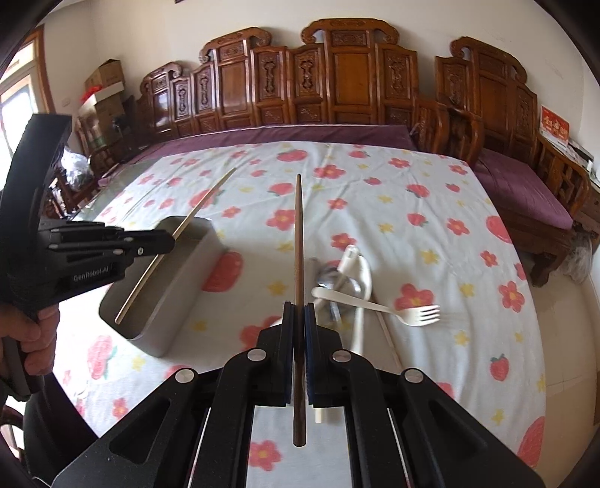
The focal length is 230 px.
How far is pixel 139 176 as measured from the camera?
2.233 ft

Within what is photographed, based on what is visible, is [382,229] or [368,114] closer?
[382,229]

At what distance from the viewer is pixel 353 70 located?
888 millimetres

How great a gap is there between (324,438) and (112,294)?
1.075ft

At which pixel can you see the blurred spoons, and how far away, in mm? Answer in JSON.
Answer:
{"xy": [338, 278], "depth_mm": 278}

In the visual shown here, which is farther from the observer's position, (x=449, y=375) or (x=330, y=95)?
(x=330, y=95)

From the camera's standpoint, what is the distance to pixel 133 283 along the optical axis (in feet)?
0.953

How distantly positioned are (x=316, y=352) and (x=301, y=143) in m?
0.636

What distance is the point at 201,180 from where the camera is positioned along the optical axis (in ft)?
1.750

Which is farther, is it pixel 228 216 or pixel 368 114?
pixel 368 114

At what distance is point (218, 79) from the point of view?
3.571 ft

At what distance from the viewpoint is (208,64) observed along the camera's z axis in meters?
1.034

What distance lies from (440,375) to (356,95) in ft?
4.041

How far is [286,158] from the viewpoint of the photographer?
54.8 cm

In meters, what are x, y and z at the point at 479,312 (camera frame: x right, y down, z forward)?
(0.231, 0.075, 0.222)

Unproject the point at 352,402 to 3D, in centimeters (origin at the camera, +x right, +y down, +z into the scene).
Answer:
(1.6, 4.4, 5.7)

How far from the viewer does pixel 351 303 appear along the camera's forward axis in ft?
0.826

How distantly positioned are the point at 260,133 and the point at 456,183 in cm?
97.9

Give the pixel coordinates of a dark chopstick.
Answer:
(298, 240)
